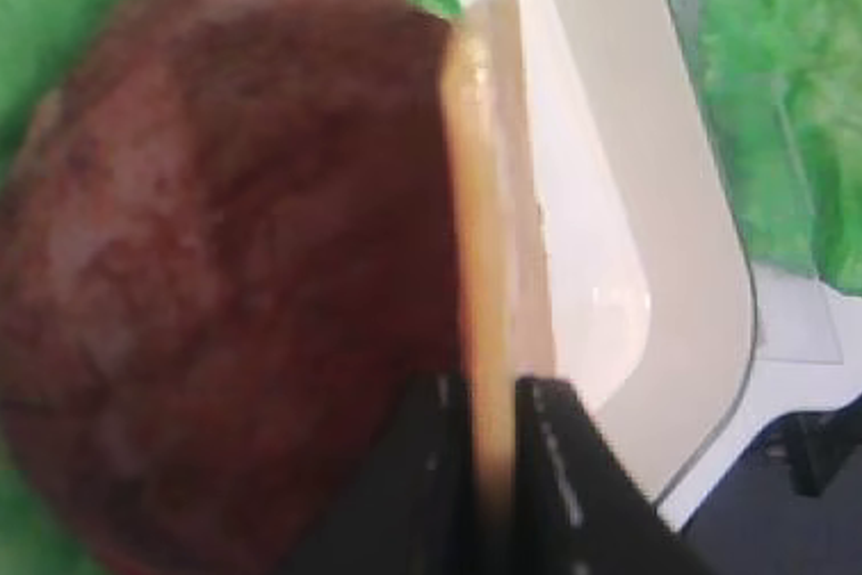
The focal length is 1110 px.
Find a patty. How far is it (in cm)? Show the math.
Position in the image: (206, 258)
Opposite edges: (23, 471), (439, 20)
Span in the image = sqrt((439 - 23)^2 + (471 - 20)^2) = 614 px
Actual span ≈ 8.5 cm
Depth = focal length * actual span / span in the image = 1110 * 8.5 / 614 = 15.4 cm
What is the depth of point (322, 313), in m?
0.15
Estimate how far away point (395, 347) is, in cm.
16.4
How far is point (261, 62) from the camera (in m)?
0.15
